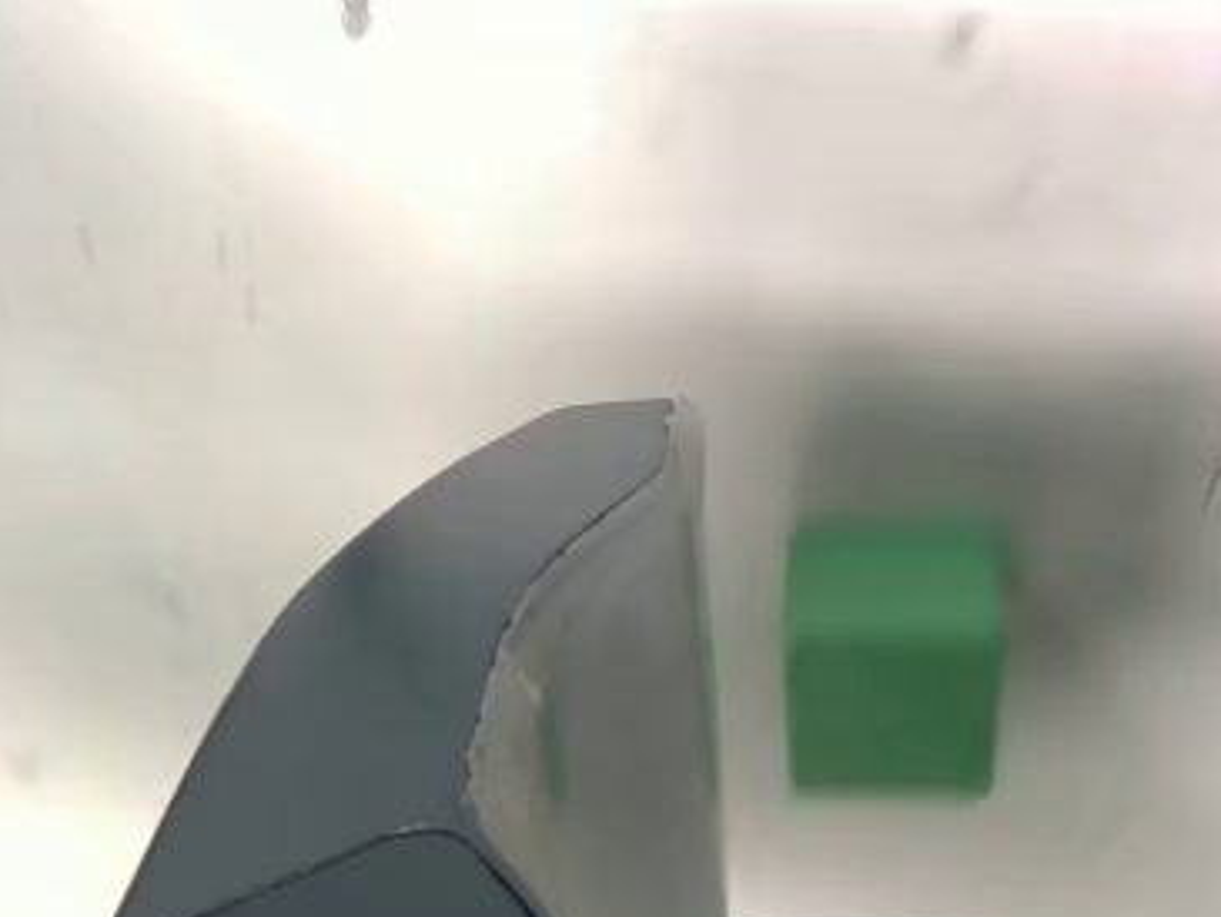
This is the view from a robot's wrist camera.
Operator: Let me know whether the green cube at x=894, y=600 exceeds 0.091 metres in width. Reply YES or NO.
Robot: NO
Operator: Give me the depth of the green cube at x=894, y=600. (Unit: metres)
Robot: Maybe 0.242 metres.
